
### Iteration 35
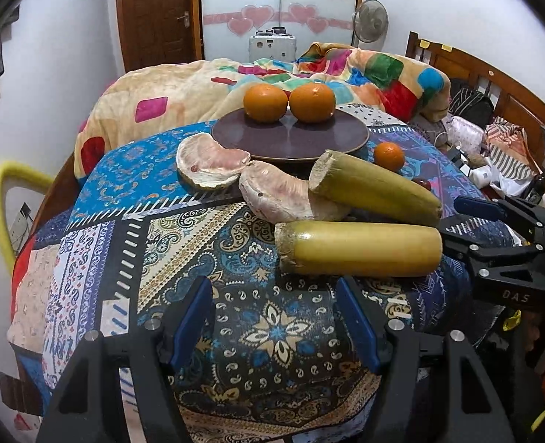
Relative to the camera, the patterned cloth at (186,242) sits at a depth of 0.164 metres.

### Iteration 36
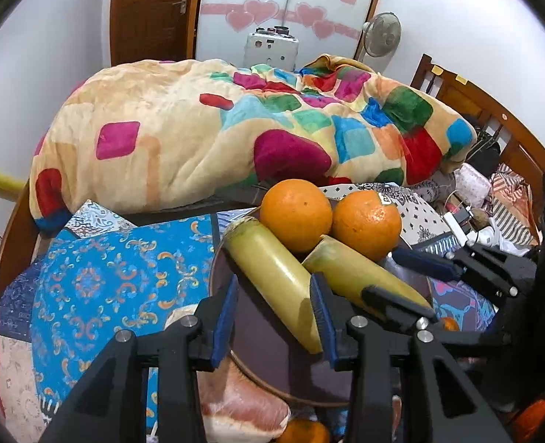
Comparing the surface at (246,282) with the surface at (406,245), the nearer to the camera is the surface at (246,282).
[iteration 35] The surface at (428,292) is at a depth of 0.126 metres.
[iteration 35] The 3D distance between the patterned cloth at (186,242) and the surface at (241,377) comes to 0.106 metres.
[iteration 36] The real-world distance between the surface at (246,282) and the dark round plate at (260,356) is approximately 0.059 metres.
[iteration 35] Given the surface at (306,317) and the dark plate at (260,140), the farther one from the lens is the dark plate at (260,140).
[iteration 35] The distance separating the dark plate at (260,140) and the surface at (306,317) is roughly 0.208 metres.
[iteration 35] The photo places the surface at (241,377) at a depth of 0.101 metres.
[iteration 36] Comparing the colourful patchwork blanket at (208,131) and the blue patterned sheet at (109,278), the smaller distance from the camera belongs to the blue patterned sheet.
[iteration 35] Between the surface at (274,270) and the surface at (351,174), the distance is 0.080 metres.
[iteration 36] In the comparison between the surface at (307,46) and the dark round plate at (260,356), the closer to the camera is the dark round plate at (260,356).
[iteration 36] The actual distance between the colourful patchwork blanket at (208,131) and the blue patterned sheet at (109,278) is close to 0.313 metres.
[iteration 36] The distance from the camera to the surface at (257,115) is 0.377 metres.
